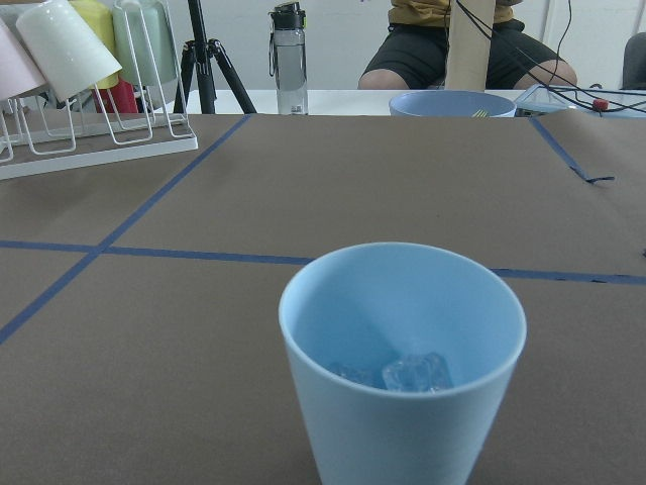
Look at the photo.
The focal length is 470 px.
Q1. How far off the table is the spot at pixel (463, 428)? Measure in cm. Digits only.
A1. 6.6

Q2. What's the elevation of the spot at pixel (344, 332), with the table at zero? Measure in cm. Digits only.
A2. 5.3

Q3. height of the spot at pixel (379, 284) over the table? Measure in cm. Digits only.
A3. 7.1

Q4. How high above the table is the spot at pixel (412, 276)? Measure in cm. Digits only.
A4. 7.5

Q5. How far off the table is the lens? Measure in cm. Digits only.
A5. 17.8

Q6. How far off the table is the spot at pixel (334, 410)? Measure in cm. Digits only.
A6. 7.2

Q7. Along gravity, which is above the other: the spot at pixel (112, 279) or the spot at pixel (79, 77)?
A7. spot at pixel (79, 77)

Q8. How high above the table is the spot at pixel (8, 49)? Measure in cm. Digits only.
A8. 12.8

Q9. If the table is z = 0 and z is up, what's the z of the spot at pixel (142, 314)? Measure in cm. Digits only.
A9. 0.0

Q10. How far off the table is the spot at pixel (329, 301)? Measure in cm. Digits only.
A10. 6.9

